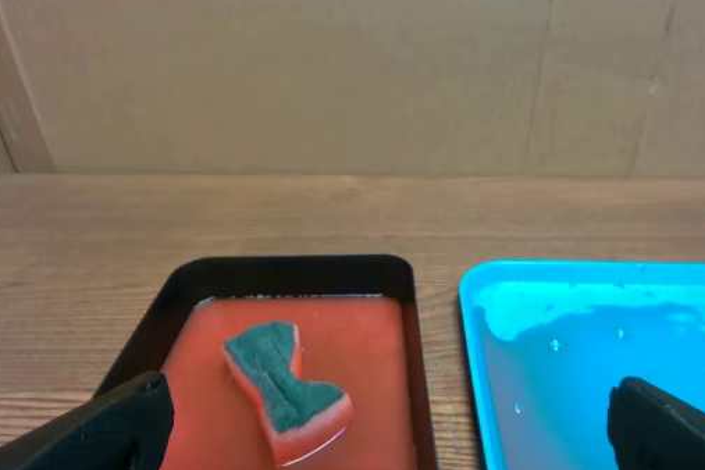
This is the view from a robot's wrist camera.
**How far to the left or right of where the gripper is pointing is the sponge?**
Left by 0.048 m

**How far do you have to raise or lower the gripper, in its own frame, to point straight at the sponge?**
Down by 0.124 m

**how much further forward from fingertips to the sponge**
0.113 m

